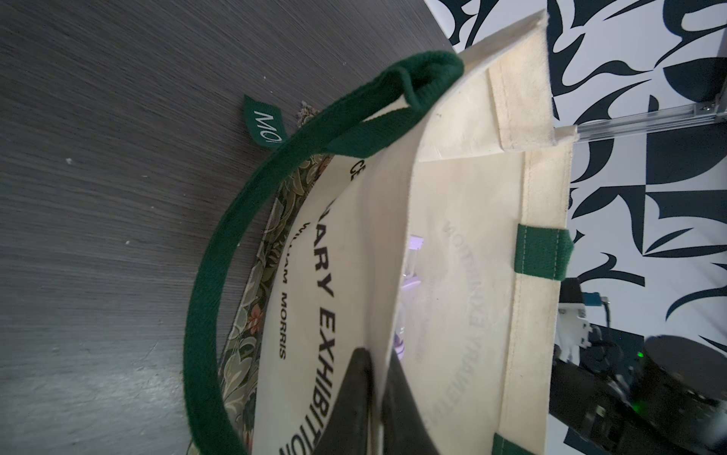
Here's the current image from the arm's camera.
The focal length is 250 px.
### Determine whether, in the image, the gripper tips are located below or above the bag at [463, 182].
In the image, the gripper tips are below the bag at [463, 182].

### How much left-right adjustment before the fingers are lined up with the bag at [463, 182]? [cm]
Maybe 9.0cm to the right.

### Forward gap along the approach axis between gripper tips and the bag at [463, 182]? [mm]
162mm from the fingertips.

